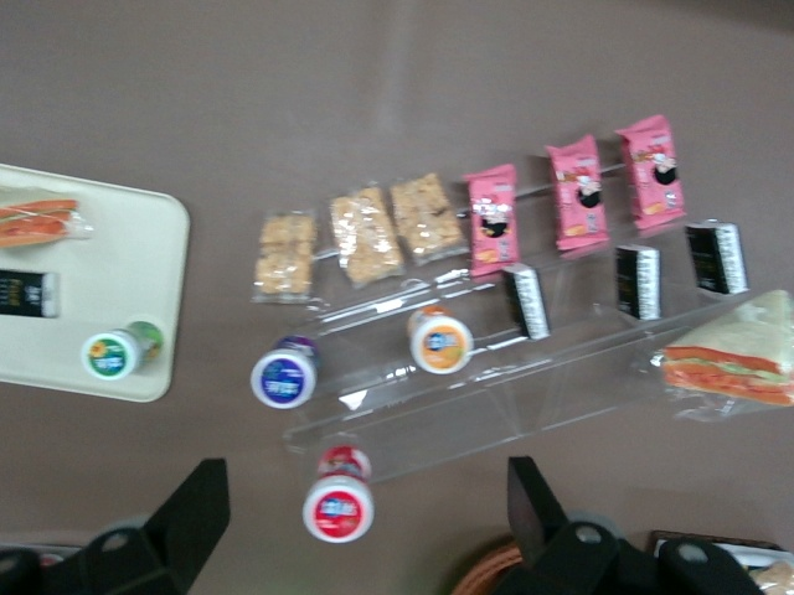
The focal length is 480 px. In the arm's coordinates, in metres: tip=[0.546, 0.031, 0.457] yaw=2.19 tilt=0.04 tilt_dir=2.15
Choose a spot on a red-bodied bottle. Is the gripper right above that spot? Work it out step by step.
Red-bodied bottle: pixel (338, 502)
Where the gripper would land: (383, 293)
Error right in the picture: about -0.040 m
Error up in the picture: about -0.151 m
Picture right, in the arm's axes = (cos(yaw), sin(yaw)) = (cos(2.19), sin(2.19)) = (-0.580, 0.814)
Picture up, in the arm's axes = (-sin(yaw), cos(yaw)) = (-0.814, -0.580)
Move = error right * picture right + error up * picture up = -0.040 * (-0.580, 0.814) + (-0.151) * (-0.814, -0.580) = (0.146, 0.055) m
Target = tip + move = (0.546, 0.031) + (0.146, 0.055) = (0.692, 0.086) m
Length of the move = sqrt(0.146^2 + 0.055^2) = 0.156 m
Lined up (within 0.02 m)? 0.156 >= 0.02, so no
